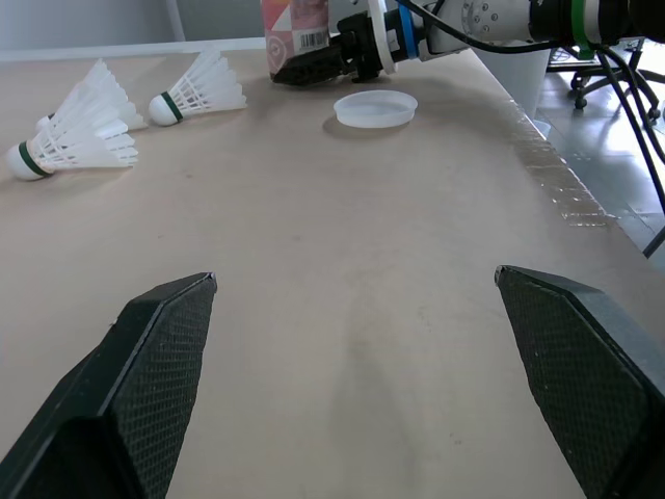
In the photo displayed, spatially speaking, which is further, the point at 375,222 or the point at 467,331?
the point at 375,222

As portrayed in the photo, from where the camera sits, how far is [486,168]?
272 mm

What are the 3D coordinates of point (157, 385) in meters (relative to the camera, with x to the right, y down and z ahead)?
(-0.030, 0.023, 0.068)

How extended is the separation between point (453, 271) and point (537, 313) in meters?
0.112

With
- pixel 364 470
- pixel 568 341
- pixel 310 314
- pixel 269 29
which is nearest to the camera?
pixel 568 341

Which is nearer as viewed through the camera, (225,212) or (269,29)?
(225,212)

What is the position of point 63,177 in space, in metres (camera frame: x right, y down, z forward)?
(-0.197, -0.052, 0.295)

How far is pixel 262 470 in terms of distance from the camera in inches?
4.94

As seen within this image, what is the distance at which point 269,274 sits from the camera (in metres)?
0.199

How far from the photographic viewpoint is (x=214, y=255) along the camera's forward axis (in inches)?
8.41

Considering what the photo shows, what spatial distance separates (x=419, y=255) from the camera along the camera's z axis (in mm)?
206

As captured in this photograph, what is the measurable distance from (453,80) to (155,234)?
34.4 centimetres

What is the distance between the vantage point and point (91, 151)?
0.938 feet

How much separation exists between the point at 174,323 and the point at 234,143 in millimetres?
272

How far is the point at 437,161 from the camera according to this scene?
0.283 meters

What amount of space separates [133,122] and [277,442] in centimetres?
31.0

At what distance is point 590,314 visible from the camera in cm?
6.9

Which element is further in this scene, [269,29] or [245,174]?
[269,29]

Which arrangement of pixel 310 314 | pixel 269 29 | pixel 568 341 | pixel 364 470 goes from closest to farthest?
pixel 568 341 < pixel 364 470 < pixel 310 314 < pixel 269 29

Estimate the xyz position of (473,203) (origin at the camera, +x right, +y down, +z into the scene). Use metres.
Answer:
(0.082, -0.027, 0.241)

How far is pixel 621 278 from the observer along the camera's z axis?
7.32 inches

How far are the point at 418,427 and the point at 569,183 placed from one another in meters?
0.196

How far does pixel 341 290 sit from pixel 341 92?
288 mm
